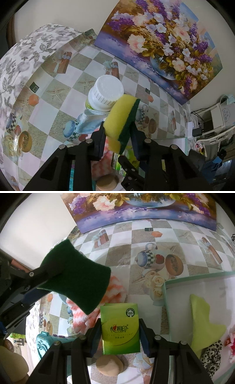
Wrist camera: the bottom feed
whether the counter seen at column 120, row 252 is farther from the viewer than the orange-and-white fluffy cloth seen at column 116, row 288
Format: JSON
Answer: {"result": true}
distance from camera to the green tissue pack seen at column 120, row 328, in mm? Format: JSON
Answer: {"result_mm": 99}
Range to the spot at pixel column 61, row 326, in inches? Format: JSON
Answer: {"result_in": 7.6}
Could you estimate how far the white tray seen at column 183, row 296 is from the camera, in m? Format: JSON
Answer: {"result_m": 0.123}
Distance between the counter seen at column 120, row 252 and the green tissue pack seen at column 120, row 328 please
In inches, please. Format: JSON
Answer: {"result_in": 6.8}
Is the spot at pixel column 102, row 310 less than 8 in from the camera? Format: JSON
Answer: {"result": true}
